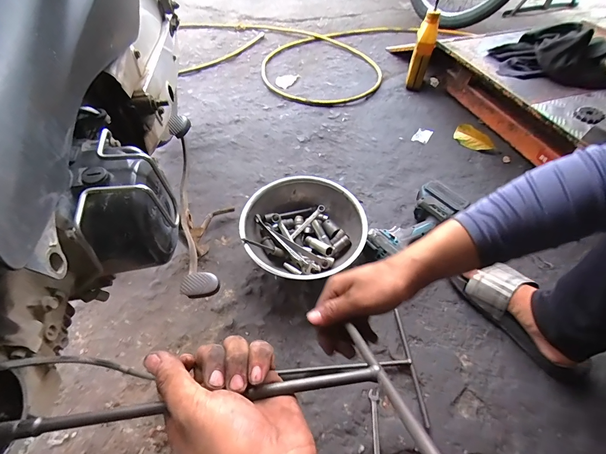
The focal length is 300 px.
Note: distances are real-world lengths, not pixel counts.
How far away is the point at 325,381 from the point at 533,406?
19.26 inches

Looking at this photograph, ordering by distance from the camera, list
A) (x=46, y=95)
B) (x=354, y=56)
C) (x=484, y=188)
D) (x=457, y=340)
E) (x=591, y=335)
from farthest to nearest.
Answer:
(x=354, y=56) > (x=484, y=188) > (x=457, y=340) > (x=591, y=335) > (x=46, y=95)

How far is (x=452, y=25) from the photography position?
1.488m

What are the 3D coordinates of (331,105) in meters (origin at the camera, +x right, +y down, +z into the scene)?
(0.101, -0.427, 1.067)

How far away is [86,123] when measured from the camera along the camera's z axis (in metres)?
0.342

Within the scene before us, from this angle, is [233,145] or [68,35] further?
[233,145]

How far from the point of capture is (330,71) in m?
1.257

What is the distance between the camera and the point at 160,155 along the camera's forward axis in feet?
3.001

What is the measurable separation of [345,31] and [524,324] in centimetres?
152.9

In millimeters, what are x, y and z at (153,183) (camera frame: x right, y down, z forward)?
(-168, -49, 341)

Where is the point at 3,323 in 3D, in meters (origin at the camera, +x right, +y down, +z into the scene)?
(-0.233, 0.075, 0.235)

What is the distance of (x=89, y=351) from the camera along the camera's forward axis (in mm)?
573

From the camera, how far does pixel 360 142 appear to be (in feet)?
3.104

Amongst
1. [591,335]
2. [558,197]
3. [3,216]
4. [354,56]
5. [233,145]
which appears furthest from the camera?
[354,56]

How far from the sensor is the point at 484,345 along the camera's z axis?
56.7cm

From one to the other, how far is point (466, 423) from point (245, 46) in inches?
61.77

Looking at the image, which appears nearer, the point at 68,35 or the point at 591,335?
the point at 68,35

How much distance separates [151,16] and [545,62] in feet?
3.186

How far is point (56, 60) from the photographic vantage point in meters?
0.279

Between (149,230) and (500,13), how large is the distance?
81.67 inches

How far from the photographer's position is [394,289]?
0.308m

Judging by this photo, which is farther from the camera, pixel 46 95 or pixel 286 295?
pixel 286 295

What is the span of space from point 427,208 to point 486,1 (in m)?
1.419
